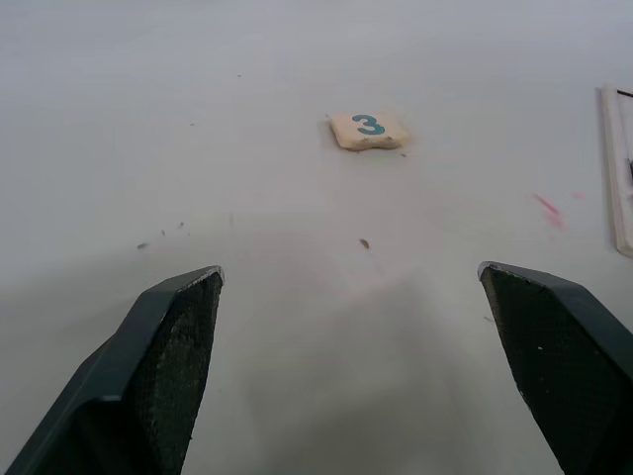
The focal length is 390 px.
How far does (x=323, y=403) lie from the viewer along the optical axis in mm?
104

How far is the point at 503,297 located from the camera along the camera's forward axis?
90 millimetres

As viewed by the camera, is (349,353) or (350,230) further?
(350,230)

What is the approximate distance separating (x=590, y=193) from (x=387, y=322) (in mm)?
138

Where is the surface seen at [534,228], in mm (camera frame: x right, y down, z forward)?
(93, -3, 166)

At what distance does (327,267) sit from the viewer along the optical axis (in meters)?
0.137

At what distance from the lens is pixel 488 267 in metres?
0.097

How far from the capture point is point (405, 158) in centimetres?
19.0

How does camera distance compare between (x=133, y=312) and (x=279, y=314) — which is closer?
(x=133, y=312)

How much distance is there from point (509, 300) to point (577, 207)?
0.404ft

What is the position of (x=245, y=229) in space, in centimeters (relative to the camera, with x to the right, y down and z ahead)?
(-2.6, -0.3, 14.4)

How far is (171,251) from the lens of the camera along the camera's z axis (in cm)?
13.3

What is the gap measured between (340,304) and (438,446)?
0.049 m

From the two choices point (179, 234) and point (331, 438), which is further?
point (179, 234)

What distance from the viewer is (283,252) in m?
0.139

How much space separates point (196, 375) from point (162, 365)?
0.058 ft

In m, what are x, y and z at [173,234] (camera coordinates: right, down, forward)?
(-0.051, -0.001, 0.139)

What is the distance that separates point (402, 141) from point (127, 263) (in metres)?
0.136

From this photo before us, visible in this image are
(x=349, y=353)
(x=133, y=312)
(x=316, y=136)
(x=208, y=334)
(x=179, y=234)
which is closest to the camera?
(x=133, y=312)

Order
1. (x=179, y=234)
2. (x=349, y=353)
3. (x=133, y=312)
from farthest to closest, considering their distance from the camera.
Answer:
1. (x=179, y=234)
2. (x=349, y=353)
3. (x=133, y=312)

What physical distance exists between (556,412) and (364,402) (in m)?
0.048

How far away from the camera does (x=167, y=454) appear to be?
0.065 metres

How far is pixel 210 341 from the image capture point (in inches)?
3.57
